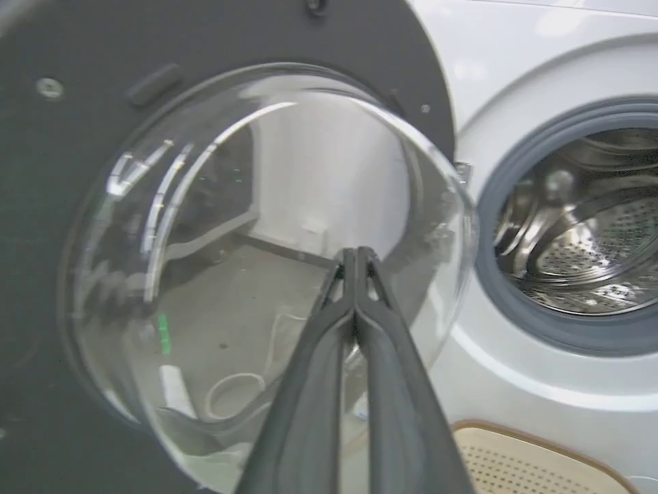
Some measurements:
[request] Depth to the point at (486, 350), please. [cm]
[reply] 50.1 centimetres
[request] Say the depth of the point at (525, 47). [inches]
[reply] 13.2 inches
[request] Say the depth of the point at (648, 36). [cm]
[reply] 29.0 centimetres
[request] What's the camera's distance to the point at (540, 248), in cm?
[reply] 73.9 centimetres
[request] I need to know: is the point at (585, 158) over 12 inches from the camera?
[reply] yes
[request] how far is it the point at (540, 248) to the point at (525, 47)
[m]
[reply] 0.541 metres
